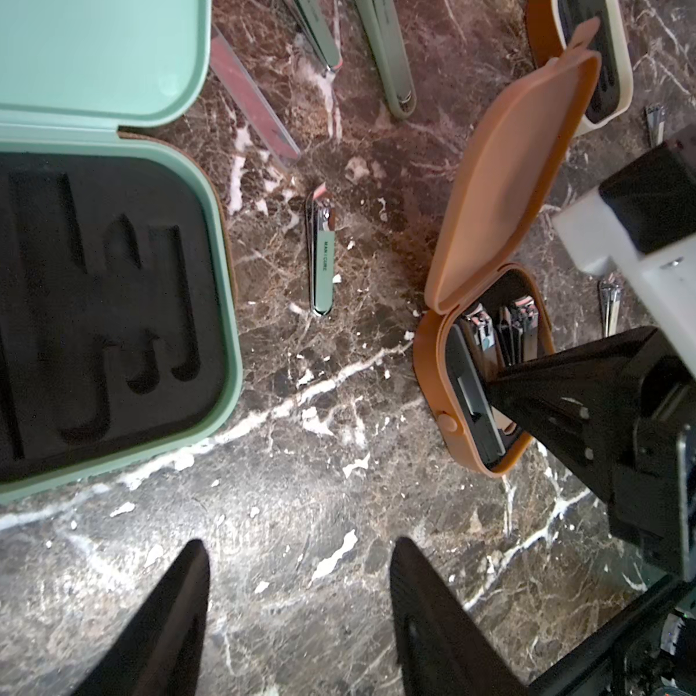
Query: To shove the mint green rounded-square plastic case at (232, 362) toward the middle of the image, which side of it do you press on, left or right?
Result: left
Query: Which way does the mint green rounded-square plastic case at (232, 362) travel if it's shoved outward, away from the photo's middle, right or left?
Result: left
